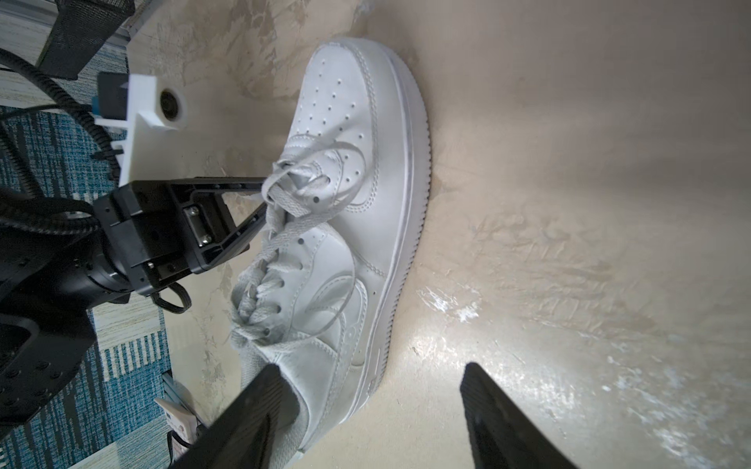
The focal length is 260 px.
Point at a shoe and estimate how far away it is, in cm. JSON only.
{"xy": [317, 292], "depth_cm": 16.3}
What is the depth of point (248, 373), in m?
0.174
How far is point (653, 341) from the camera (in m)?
0.131
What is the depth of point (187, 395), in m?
0.580
